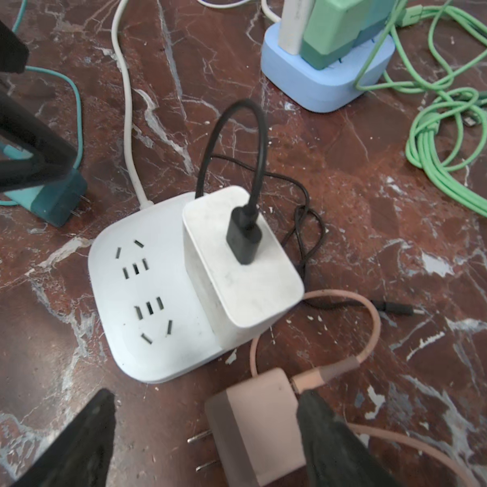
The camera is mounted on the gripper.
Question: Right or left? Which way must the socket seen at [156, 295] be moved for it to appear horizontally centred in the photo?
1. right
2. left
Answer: 1

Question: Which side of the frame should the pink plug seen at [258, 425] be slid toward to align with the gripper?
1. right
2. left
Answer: 2

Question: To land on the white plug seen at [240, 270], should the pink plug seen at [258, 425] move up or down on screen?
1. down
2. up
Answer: 2

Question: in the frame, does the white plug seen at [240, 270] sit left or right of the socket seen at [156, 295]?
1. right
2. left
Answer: 1

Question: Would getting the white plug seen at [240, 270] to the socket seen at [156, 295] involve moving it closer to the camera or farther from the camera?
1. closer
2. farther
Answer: 2

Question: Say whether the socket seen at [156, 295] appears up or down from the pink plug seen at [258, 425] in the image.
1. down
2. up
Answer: 2

